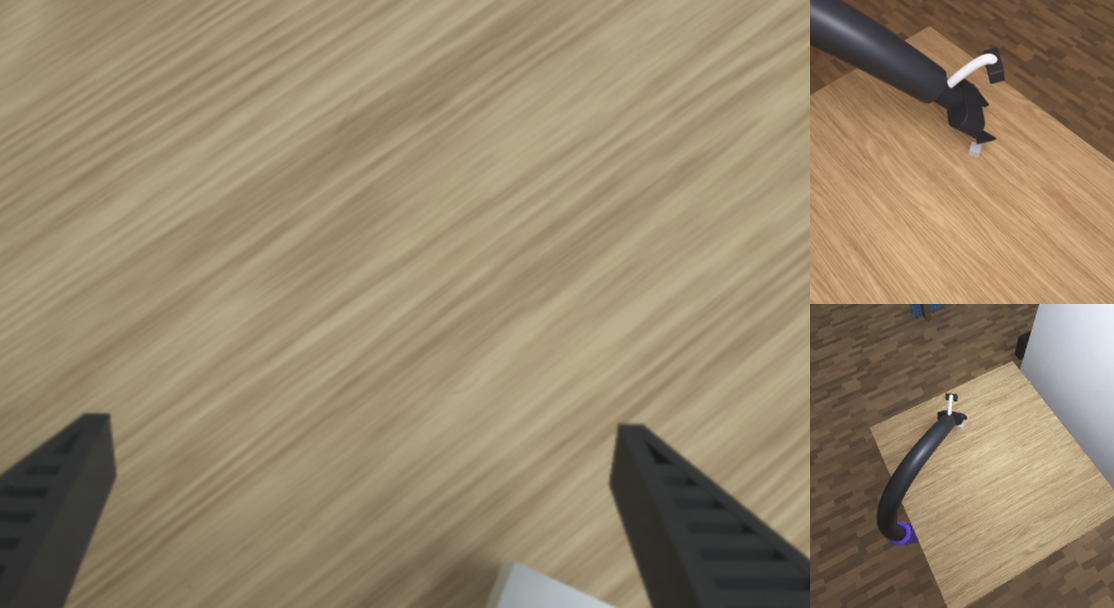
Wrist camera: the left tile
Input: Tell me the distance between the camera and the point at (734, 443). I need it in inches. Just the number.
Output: 8.4
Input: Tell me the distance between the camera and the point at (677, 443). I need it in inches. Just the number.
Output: 8.4
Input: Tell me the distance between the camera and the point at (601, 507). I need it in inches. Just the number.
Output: 8.2
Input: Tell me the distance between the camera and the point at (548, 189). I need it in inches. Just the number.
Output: 9.1
